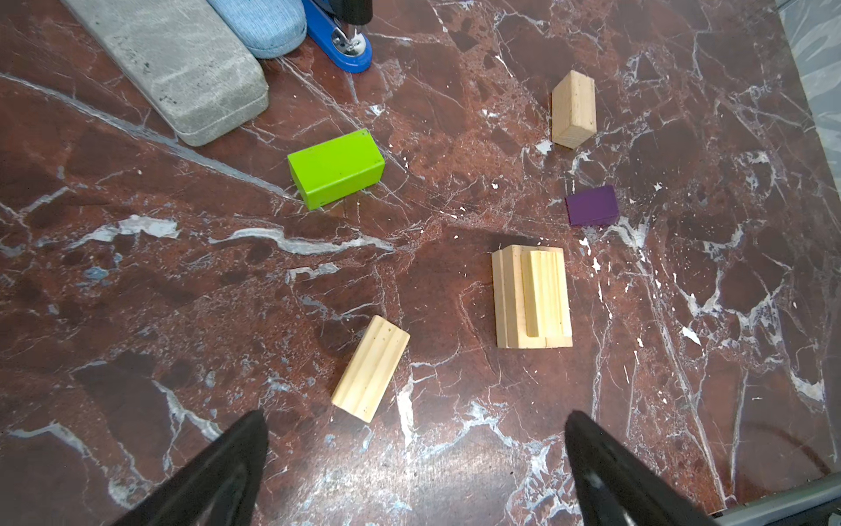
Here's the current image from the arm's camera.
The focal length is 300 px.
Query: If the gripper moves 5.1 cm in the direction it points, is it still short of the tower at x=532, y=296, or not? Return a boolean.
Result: True
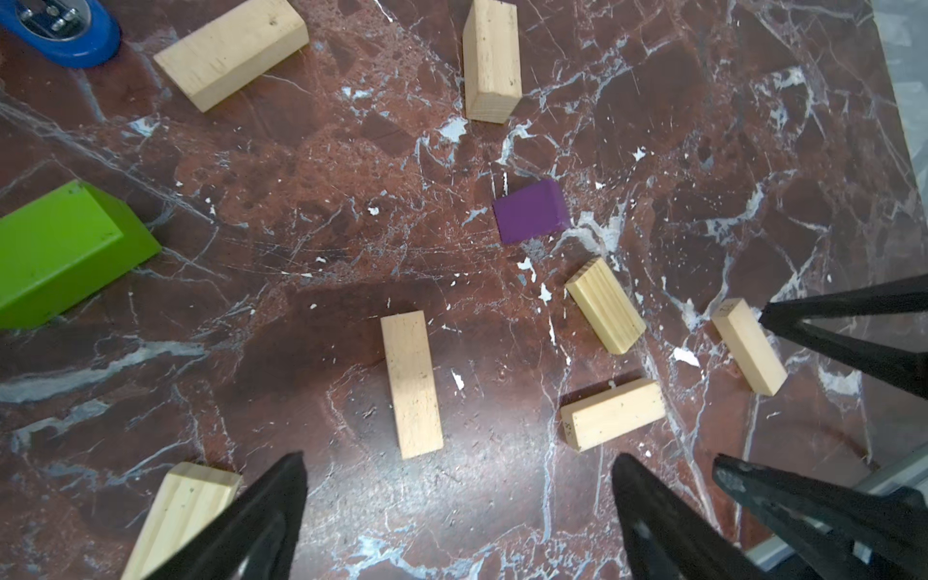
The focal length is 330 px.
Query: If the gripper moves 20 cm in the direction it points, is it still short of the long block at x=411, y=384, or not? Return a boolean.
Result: False
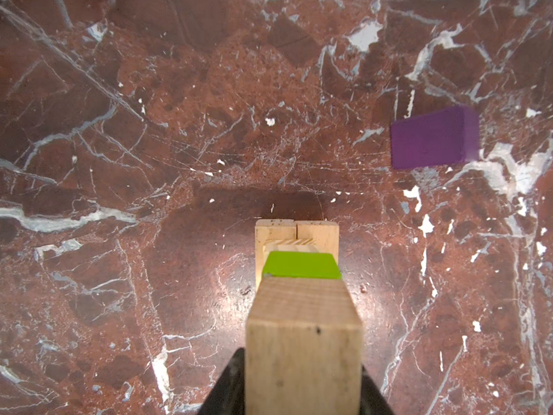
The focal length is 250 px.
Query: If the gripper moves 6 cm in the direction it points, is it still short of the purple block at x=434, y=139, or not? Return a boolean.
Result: True
